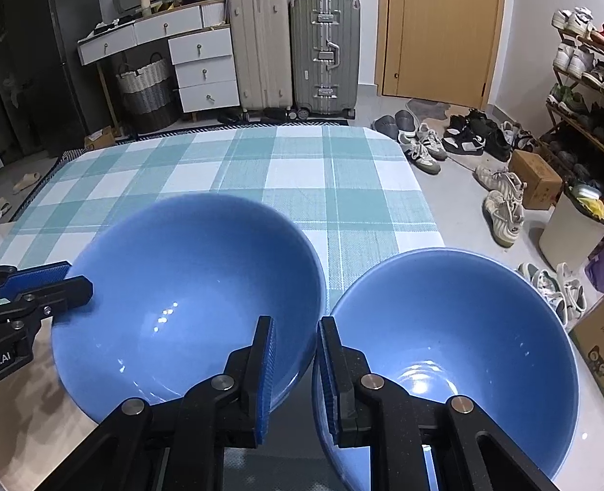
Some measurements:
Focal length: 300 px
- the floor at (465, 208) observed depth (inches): 45
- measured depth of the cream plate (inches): Not found
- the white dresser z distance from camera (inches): 56
